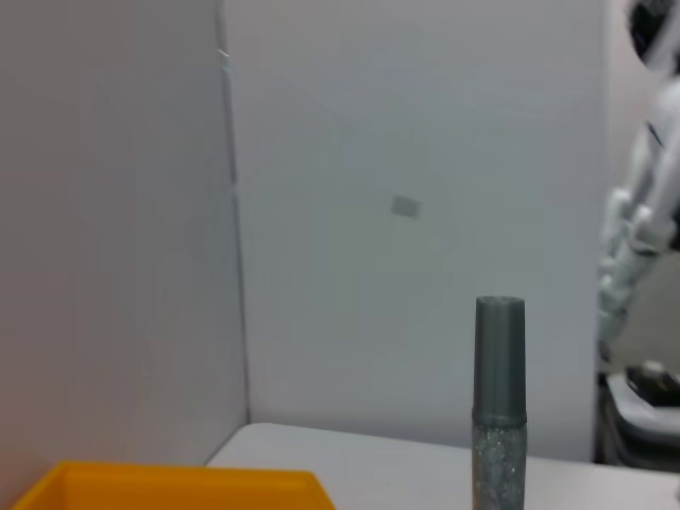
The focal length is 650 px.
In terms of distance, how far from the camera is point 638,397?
6.509 feet

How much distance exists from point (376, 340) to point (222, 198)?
0.239 metres

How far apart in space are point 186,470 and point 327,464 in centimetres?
26.8

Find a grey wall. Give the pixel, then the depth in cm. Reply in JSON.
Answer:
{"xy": [405, 159], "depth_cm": 69.8}

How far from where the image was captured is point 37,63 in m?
0.444

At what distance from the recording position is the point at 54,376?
0.464 metres

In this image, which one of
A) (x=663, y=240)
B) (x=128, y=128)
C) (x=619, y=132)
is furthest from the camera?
(x=619, y=132)

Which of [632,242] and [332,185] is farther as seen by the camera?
[632,242]

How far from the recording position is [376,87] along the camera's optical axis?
27.11 inches

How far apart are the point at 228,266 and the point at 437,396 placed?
0.282 metres

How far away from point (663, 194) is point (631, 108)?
0.710m

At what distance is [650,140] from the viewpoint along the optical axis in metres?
1.776

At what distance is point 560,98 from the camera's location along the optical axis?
25.74 inches

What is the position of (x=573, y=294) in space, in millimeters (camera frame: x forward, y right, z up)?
(693, 255, -39)

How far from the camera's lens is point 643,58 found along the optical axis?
5.821ft

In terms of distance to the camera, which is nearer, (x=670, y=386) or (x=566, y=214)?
(x=566, y=214)

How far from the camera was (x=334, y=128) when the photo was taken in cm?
70.7

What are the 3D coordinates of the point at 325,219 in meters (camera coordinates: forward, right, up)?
(0.731, -0.008, 0.044)

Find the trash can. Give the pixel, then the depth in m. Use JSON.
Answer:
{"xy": [169, 486], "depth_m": 0.451}
